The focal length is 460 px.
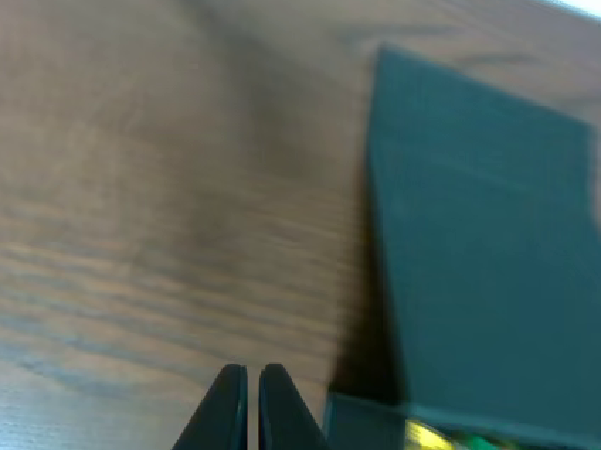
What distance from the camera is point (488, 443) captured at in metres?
0.223

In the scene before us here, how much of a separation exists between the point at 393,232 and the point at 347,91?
0.376 feet

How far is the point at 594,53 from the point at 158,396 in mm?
459

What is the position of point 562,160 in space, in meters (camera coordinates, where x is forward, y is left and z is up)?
(0.388, -0.206, 0.051)

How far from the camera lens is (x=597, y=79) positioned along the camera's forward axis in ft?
1.405

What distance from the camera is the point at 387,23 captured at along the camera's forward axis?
0.353m

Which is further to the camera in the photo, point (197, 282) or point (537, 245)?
point (537, 245)

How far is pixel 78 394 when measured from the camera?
224 millimetres

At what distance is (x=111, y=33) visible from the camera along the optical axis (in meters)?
0.270

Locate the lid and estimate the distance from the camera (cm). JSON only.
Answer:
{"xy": [489, 254], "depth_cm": 29.5}

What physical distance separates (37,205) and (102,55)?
0.100 metres

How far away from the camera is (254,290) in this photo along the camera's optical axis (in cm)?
27.1

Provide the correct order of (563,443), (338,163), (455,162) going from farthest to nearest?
(455,162) > (338,163) > (563,443)

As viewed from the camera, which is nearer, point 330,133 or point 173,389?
point 173,389

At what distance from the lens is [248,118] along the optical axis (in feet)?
0.961

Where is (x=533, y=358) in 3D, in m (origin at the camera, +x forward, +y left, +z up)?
(0.248, -0.118, -0.069)

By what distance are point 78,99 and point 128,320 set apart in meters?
0.130

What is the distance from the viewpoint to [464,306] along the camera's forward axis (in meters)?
0.252
